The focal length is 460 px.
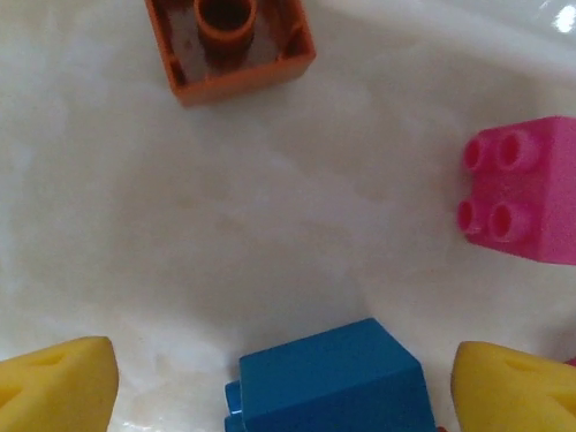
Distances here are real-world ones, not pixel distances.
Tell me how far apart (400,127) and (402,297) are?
4.7cm

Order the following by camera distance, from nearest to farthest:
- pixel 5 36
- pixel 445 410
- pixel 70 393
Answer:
pixel 70 393, pixel 5 36, pixel 445 410

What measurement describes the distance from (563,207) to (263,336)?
0.08m

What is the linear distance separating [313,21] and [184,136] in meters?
0.05

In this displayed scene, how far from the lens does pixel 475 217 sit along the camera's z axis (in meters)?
0.12

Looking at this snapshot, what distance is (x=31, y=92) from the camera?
11.0 cm

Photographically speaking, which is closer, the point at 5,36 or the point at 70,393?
the point at 70,393

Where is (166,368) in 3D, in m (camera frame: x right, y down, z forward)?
(-0.032, 0.040, 0.120)

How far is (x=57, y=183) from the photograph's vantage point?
0.370 ft

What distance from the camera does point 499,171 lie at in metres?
0.11

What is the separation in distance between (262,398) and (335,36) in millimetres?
91

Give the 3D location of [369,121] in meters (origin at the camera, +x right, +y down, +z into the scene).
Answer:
(0.022, -0.025, 0.122)

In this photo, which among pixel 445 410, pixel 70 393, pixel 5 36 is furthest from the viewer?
pixel 445 410

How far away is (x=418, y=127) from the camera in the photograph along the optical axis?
0.406 feet

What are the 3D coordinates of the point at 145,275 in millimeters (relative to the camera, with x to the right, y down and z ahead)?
(-37, 15, 118)

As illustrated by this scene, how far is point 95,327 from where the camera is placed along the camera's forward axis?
0.12 meters

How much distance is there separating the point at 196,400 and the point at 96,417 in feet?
0.13

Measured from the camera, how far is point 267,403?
9.5cm

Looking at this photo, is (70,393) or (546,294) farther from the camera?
(546,294)

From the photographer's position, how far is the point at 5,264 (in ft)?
0.37

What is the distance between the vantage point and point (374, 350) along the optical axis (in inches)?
4.20
